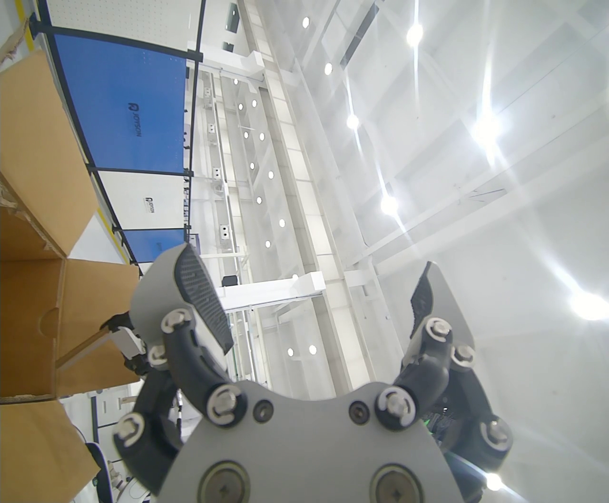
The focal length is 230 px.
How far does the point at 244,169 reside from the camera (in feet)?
25.833

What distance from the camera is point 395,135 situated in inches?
165.06

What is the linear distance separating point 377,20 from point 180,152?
4.619m

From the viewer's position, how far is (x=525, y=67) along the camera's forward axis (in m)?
2.587

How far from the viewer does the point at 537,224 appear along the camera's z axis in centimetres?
275.6

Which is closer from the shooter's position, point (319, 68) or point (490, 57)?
point (490, 57)

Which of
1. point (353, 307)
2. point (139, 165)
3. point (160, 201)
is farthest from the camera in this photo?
point (353, 307)

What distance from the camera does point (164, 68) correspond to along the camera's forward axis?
1746mm

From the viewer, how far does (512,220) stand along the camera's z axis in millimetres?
2974

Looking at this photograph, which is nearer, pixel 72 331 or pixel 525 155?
pixel 72 331

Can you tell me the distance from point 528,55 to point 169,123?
4.386m

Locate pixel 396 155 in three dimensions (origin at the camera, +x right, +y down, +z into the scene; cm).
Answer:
(158.9, -178.7, 421.8)

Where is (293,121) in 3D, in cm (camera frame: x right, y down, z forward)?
(-48.9, -359.8, 622.2)

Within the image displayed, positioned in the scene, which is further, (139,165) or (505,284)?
(505,284)

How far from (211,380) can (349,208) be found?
5.239 m

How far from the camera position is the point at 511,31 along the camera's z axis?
257.0 centimetres

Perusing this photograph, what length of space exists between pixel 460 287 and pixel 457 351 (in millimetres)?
4269

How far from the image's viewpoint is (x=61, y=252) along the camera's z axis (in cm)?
35.4

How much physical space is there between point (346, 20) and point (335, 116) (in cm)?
191.4

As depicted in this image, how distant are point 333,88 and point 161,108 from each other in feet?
14.555

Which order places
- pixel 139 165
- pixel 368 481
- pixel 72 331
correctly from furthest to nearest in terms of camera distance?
pixel 139 165
pixel 72 331
pixel 368 481

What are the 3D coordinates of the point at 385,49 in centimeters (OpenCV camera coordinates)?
(138.8, -379.6, 408.6)

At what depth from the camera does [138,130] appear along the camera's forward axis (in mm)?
2126
